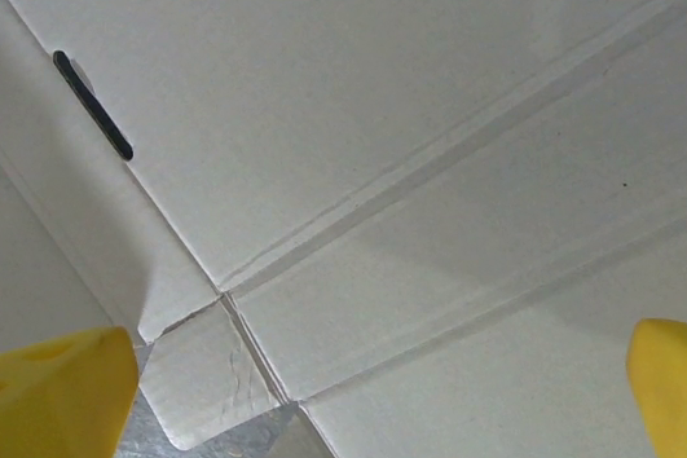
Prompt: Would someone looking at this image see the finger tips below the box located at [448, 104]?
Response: Yes.

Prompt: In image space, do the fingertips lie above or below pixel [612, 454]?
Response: In the picture, the fingertips are above pixel [612, 454].

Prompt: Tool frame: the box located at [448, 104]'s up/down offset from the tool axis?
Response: Target offset 3.1 centimeters up.

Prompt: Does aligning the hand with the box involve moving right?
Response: Yes

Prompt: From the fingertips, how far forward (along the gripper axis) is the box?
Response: 4.7 centimeters forward.

